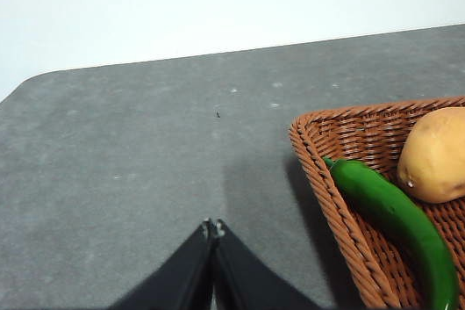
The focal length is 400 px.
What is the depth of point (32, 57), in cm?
74.0
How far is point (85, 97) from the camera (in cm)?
62.9
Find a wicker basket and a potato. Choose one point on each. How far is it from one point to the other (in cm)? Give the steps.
Wicker basket: at (325, 196), depth ≈ 26.3 cm
Potato: at (445, 155), depth ≈ 28.0 cm
Difference across the image ≈ 9.2 cm
Depth difference = 28.0 − 26.3 = 1.7 cm
Total distance = √(difference across the image² + depth difference²) = √(9.2² + 1.7²) = 9.4 cm
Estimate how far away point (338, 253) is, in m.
0.293
